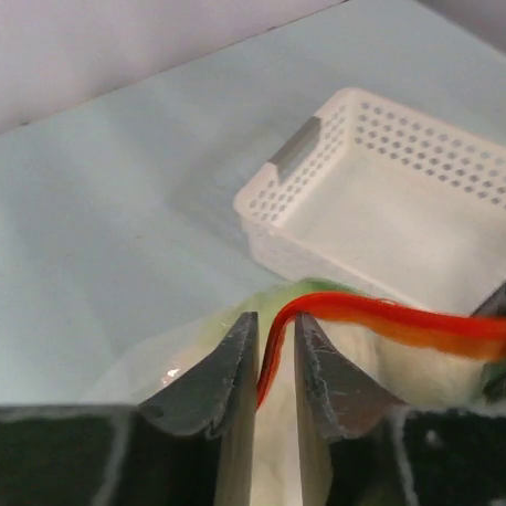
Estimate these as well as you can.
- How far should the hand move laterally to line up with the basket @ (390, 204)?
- Right 12.1 centimeters
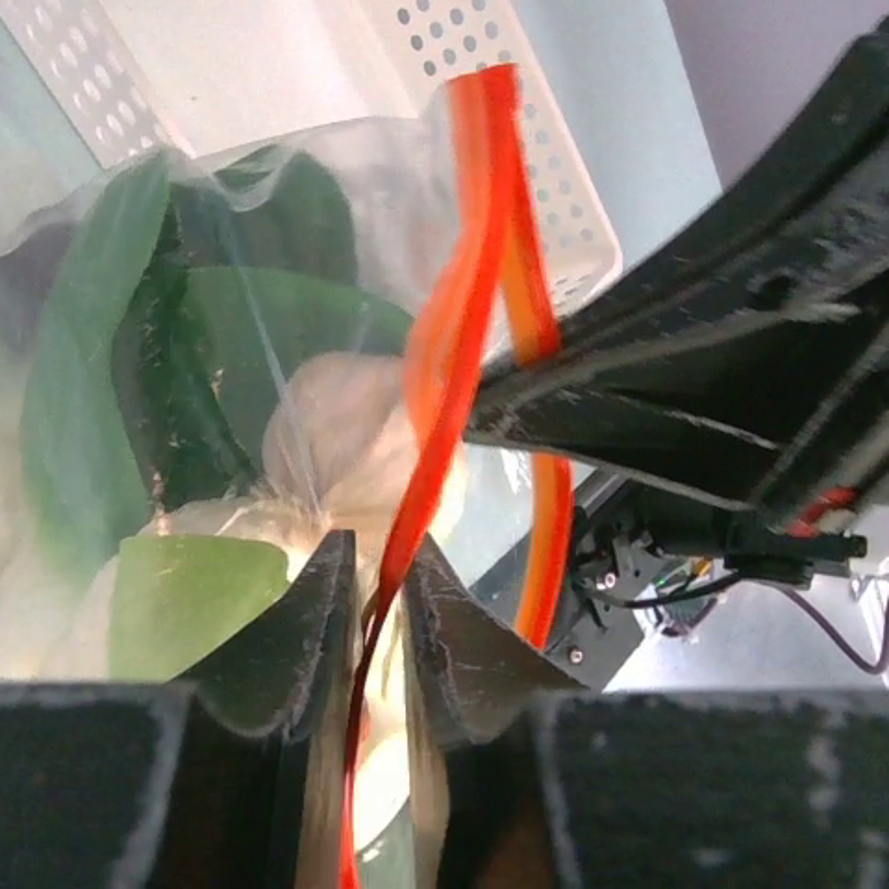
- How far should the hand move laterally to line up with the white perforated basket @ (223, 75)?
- Left 7.9 centimeters
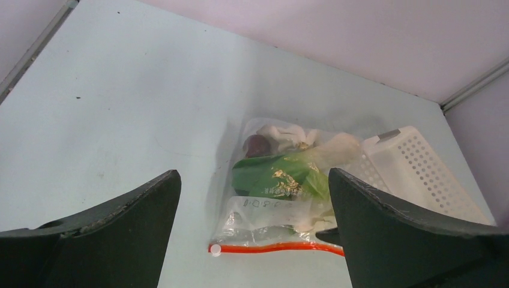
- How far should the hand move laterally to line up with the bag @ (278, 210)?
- Right 3.6 centimeters
